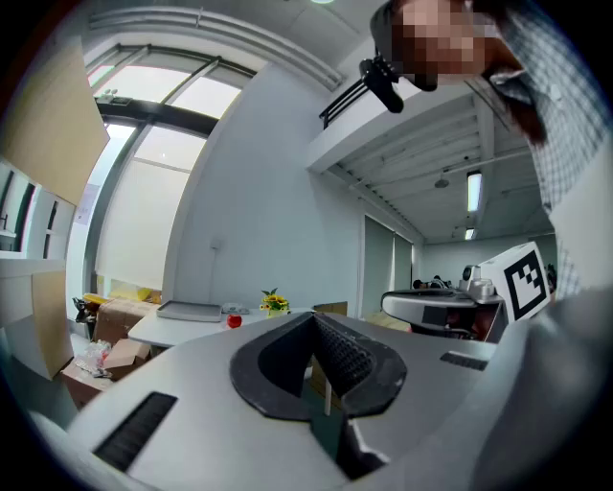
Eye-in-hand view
Operator: How far does the apple lie from the point of view of this shot (m)? Write "absent" for anything that's not in the picture.
Robot: 0.64
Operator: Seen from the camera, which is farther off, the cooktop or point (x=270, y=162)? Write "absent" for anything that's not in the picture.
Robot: absent
